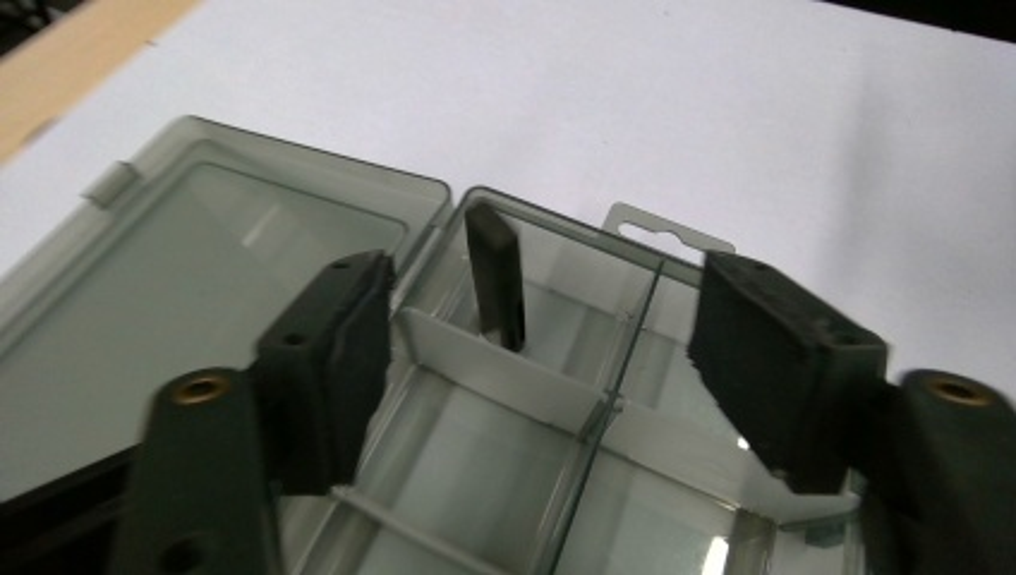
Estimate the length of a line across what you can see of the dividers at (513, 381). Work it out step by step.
Actual size: about 5.9 cm
Endpoints: (406, 334), (589, 414)
Apparent size = sqrt((589 - 406)^2 + (414 - 334)^2) = 200 px
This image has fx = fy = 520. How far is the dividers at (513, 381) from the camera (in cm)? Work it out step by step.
Distance = focal length * actual size / apparent size = 520 * 5.9 / 200 = 15.3 cm
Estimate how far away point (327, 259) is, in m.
0.20
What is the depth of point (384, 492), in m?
0.16
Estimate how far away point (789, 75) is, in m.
0.26
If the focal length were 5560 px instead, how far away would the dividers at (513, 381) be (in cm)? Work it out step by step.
Distance = focal length * actual size / apparent size = 5560 * 5.9 / 200 = 164.0 cm
